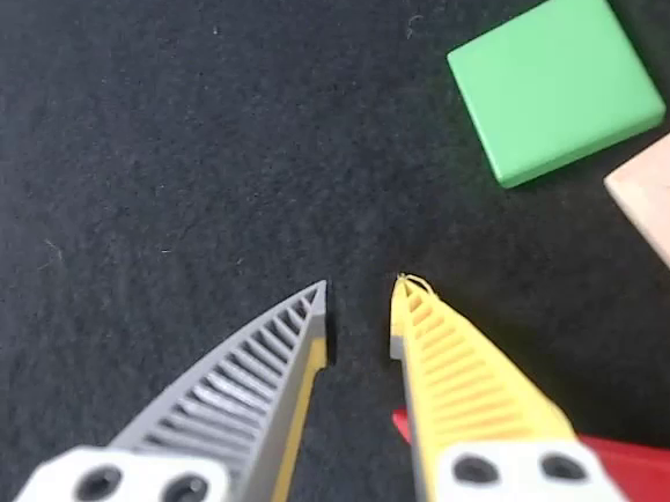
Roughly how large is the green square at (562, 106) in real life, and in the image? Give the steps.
Real size ≈ 3.6 cm
Edge pixels: (518, 16), (587, 155)
Size in the image = √((587 - 518)² + (155 - 16)²) = 155 px
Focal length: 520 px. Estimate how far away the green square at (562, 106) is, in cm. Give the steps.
Depth = focal length · real size / size in the image = 520 · 3.6 / 155 = 12.1 cm
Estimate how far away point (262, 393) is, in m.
0.091
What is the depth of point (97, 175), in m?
0.194
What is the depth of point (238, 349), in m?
0.101
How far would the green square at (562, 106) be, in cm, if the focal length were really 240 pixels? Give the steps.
Depth = focal length · real size / size in the image = 240 · 3.6 / 155 = 5.6 cm
